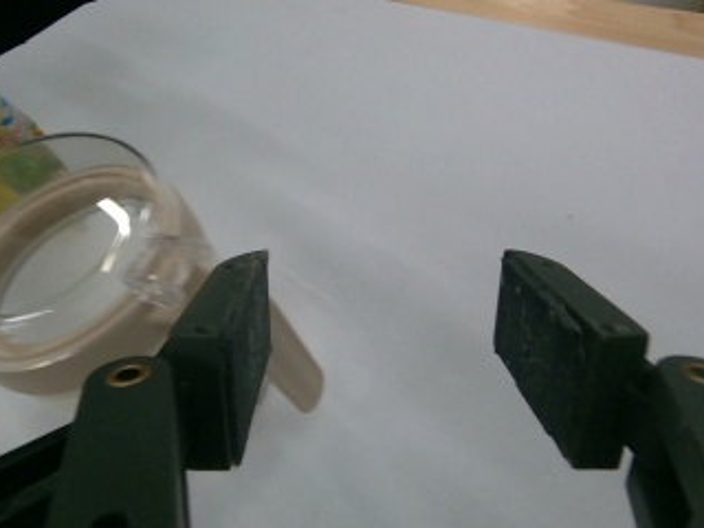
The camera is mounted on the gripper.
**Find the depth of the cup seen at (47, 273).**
The distance from the camera to the cup seen at (47, 273) comes out to 0.158 m.

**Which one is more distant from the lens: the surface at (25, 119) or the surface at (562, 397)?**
For the surface at (25, 119) versus the surface at (562, 397), the deeper object is the surface at (25, 119).

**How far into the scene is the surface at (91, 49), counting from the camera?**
Judging by eye, the surface at (91, 49) is 0.447 m from the camera.

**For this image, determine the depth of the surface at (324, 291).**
The surface at (324, 291) appears at a camera distance of 0.233 m.

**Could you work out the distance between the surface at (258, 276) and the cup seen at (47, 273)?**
The surface at (258, 276) and the cup seen at (47, 273) are 0.101 m apart.

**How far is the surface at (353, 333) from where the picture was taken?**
Measured from the camera, the surface at (353, 333) is 0.217 m away.

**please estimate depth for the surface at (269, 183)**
Looking through the camera, the surface at (269, 183) is about 0.288 m away.

